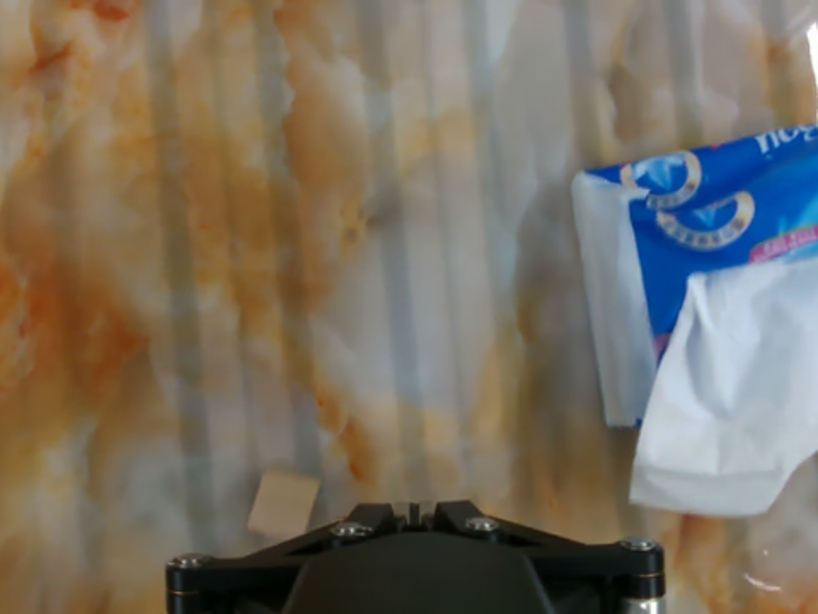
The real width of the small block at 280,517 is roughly 0.8 in.
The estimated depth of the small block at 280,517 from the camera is 10.6 in.
